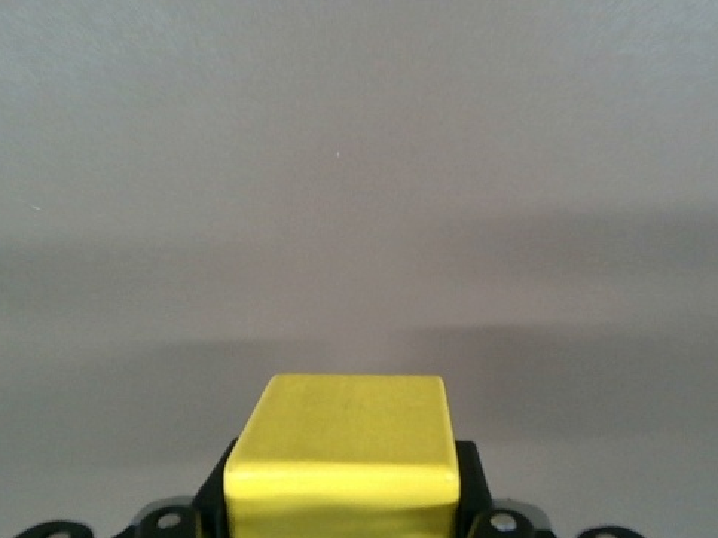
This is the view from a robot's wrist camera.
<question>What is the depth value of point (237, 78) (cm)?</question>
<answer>Roughly 24.4 cm.</answer>
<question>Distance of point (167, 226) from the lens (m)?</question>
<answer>Roughly 0.261 m.</answer>
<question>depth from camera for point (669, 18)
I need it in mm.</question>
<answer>Roughly 231 mm.</answer>
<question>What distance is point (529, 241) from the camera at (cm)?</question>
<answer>Roughly 25.7 cm.</answer>
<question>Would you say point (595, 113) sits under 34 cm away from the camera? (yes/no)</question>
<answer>Yes.</answer>
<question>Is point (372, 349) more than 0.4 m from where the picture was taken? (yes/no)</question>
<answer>No.</answer>
